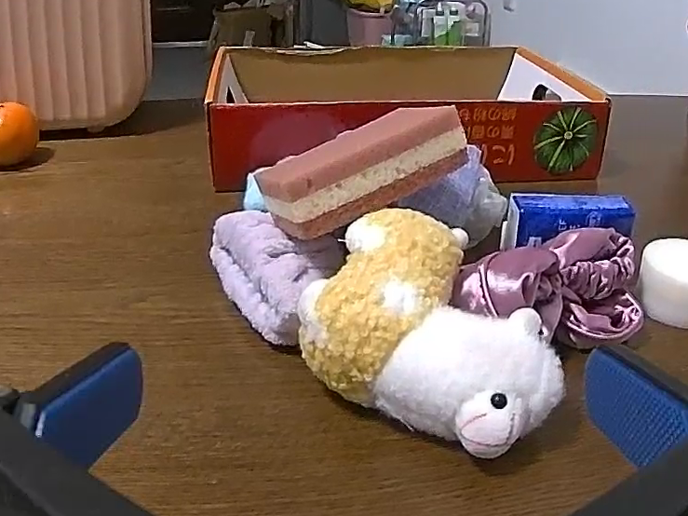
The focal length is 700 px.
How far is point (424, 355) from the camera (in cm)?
27.8
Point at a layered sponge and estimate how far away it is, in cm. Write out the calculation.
Location: (364, 169)
Opposite edges: (269, 212), (462, 127)
Apparent size = √((462 − 269)² + (212 − 127)²) = 211 px
Actual size ≈ 10.7 cm
Distance from the camera = focal length × actual size / apparent size = 700 × 10.7 / 211 = 35.5 cm
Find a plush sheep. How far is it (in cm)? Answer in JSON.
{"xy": [432, 347], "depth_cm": 27.9}
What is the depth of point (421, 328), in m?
0.286
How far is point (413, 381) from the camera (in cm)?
27.5
